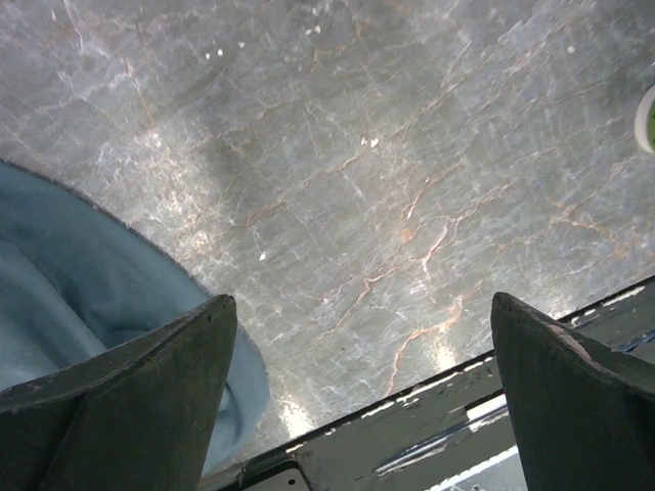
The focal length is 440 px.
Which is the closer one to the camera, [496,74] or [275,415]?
[496,74]

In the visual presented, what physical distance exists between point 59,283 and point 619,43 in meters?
0.411

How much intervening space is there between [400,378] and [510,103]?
23.7 centimetres

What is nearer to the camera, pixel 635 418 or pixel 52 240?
pixel 635 418

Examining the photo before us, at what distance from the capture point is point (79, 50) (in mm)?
258

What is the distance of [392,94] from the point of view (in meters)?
0.296

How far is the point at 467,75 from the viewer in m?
0.301

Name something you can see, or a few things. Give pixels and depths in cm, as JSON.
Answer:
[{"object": "blue cloth", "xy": [18, 286], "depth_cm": 21.7}]

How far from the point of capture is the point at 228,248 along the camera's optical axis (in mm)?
309

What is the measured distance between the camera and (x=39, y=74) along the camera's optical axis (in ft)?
0.847

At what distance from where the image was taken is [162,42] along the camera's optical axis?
0.263 m

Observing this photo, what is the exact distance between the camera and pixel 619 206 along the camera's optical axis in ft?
1.182

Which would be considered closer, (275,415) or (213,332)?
(213,332)

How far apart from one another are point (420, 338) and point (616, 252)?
0.197m

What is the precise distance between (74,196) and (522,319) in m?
0.263

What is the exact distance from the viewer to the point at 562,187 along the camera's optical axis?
344 millimetres

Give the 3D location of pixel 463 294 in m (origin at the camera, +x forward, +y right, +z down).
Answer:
(0.358, 0.113, 0.040)

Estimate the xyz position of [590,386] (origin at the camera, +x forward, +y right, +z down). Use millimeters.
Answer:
(78, 49, 26)
